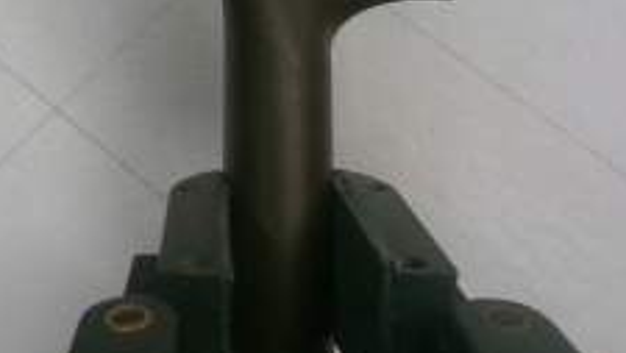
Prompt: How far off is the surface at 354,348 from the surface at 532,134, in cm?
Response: Close to 12.8 centimetres.

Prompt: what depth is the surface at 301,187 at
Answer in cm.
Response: The camera is 8.6 centimetres from the surface at 301,187.

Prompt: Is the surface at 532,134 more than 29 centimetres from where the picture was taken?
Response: no

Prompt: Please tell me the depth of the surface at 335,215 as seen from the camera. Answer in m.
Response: 0.089 metres, roughly.

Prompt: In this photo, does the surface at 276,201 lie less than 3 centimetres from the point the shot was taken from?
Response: no

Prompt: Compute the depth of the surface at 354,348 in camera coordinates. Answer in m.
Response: It's roughly 0.081 metres from the lens.

